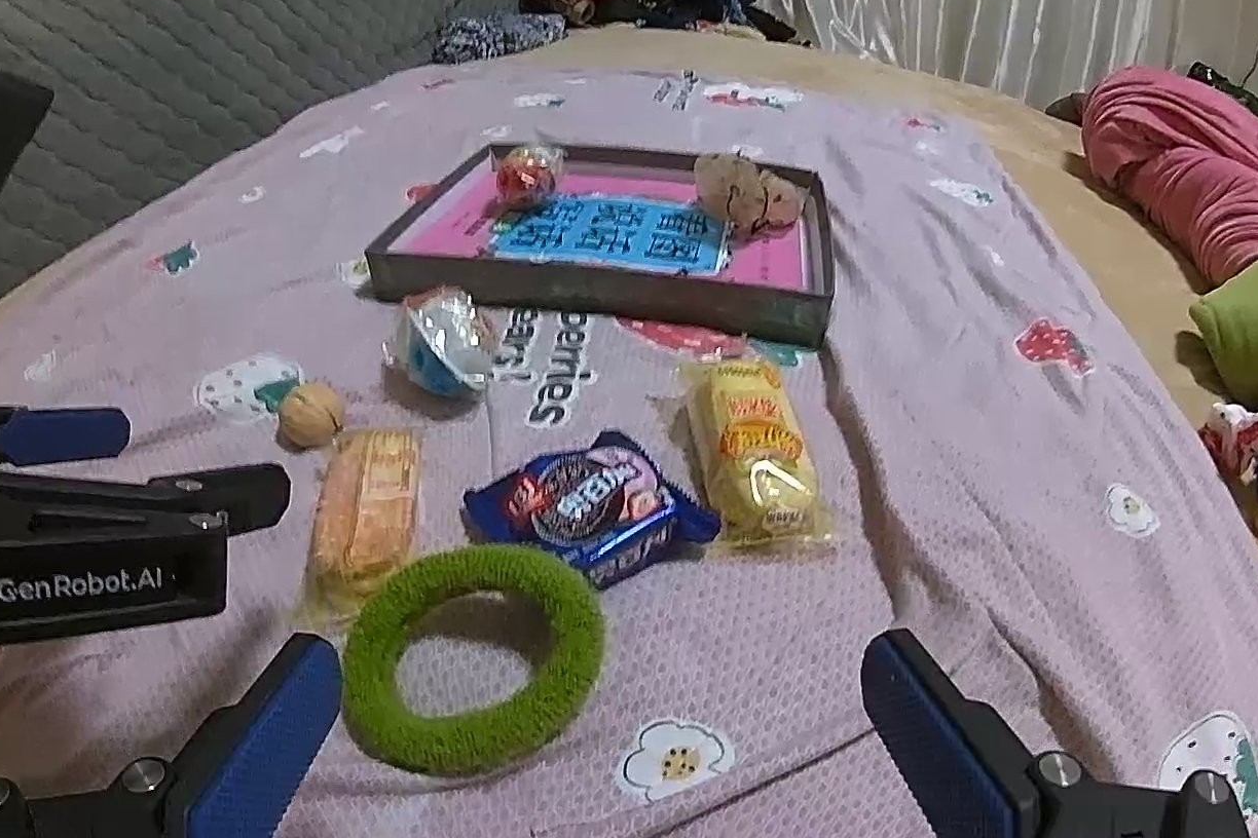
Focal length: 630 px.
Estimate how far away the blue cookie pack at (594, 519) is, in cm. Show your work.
Actual size ≈ 5.4 cm
Opposite edges: (564, 451), (621, 579)
Apparent size = √((621 − 564)² + (579 − 451)²) = 140 px
Depth = focal length × actual size / apparent size = 630 × 5.4 / 140 = 24.3 cm
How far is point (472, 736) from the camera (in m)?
0.166
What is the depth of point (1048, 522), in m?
0.237
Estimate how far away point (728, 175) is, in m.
0.433
